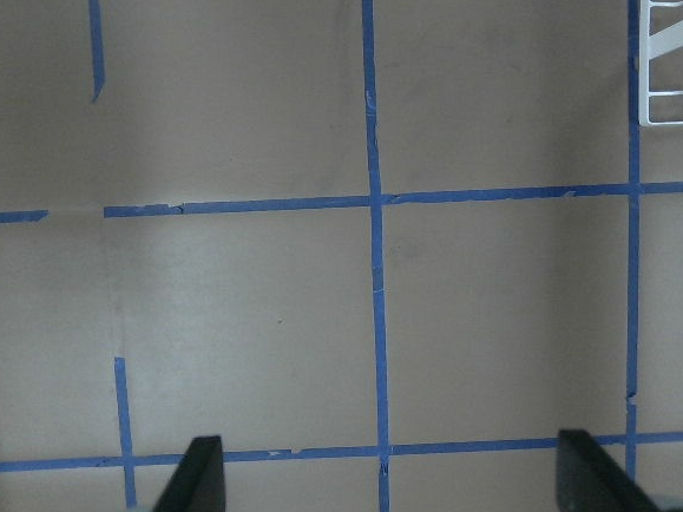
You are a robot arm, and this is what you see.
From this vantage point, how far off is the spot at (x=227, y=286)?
Approx. 513 mm
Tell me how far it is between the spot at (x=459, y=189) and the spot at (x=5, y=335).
Approx. 447 mm
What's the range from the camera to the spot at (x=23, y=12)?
Approx. 485 mm
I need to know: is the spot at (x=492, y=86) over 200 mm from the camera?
Yes
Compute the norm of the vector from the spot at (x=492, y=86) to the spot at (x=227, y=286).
Approx. 303 mm
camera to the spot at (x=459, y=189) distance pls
Approx. 502 mm
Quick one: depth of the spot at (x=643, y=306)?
Approx. 513 mm
